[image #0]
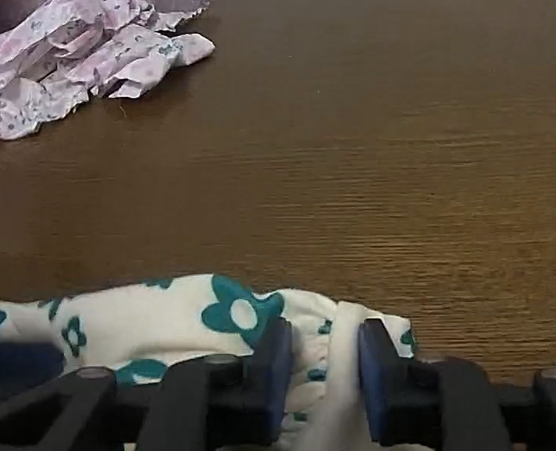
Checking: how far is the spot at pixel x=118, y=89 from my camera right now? 15.9 inches.
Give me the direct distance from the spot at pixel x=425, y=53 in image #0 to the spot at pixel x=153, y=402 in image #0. 13.0 inches.
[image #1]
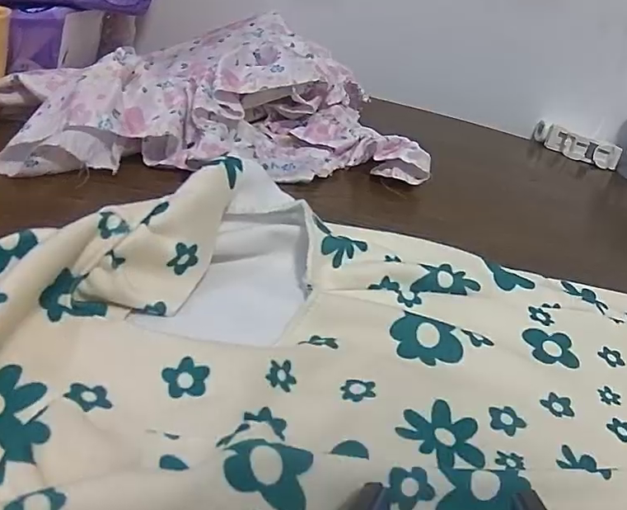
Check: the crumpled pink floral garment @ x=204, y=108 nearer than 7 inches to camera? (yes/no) No.
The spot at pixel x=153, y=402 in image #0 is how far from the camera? 3.3 inches.
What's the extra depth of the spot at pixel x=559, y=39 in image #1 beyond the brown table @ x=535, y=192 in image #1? 6.4 inches.
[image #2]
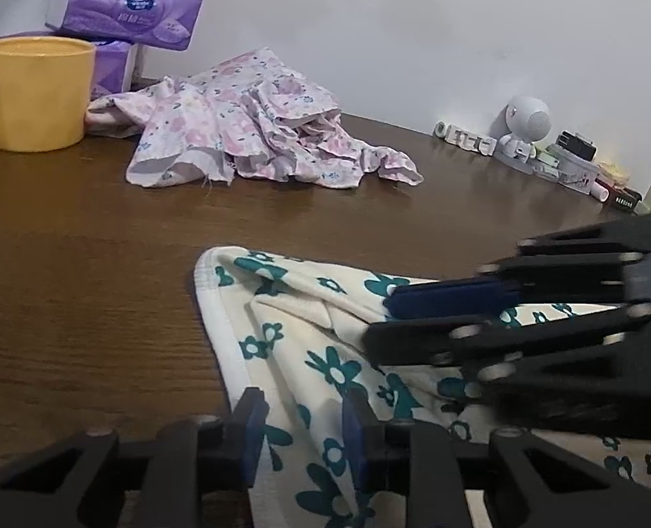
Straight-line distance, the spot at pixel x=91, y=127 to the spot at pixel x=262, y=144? 5.7 inches.
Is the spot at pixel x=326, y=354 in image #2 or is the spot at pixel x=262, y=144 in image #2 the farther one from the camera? The spot at pixel x=262, y=144 in image #2.
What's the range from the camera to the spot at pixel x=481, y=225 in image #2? 18.0 inches.
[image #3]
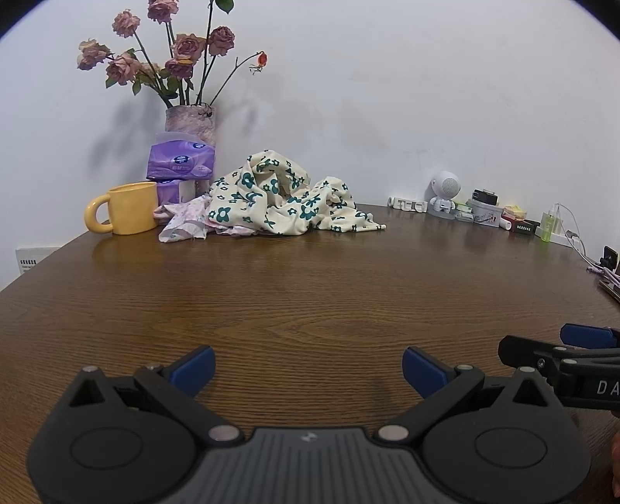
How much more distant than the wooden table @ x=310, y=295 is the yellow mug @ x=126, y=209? 4.6 inches.
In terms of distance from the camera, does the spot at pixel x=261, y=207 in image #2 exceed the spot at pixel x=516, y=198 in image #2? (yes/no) No.
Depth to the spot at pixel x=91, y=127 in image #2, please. 14.1 inches.
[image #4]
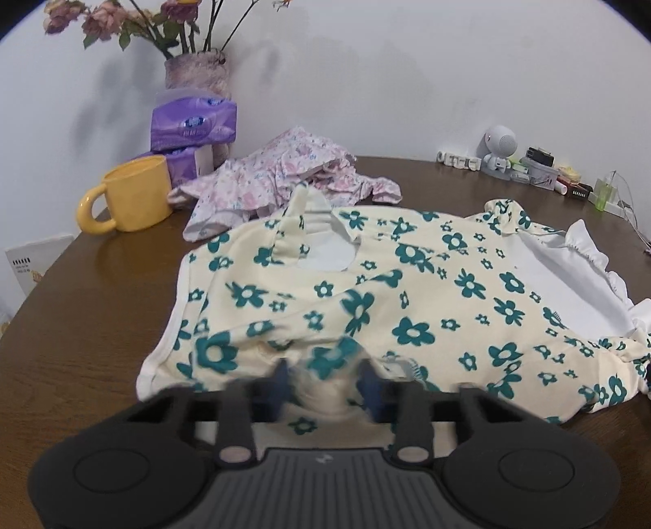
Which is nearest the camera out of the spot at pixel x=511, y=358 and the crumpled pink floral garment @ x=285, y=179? The spot at pixel x=511, y=358.
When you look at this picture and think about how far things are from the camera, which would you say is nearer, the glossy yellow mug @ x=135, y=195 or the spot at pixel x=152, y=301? The spot at pixel x=152, y=301.
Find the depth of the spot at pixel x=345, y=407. 5.5 inches.
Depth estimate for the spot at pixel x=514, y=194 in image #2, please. 24.6 inches.
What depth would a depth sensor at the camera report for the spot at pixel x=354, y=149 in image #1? 17.7 inches.
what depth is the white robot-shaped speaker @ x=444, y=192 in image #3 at 28.1 inches.
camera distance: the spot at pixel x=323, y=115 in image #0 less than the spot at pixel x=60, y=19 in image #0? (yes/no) Yes.
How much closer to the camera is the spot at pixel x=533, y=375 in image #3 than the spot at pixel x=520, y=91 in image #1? 25.0 inches.
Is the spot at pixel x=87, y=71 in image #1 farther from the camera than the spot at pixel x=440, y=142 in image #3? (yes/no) No.
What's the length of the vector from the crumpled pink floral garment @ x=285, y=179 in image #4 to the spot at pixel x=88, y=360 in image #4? 12.1 inches.
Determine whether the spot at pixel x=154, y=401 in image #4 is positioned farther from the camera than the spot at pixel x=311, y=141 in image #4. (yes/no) No.
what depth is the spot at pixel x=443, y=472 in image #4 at 2.1 inches.
